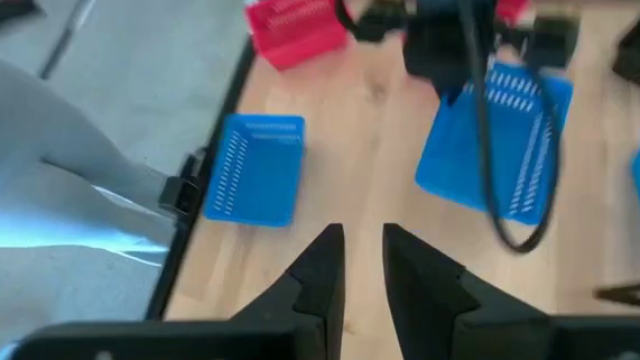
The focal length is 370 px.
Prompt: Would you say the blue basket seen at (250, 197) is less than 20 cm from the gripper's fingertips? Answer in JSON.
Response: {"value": false}

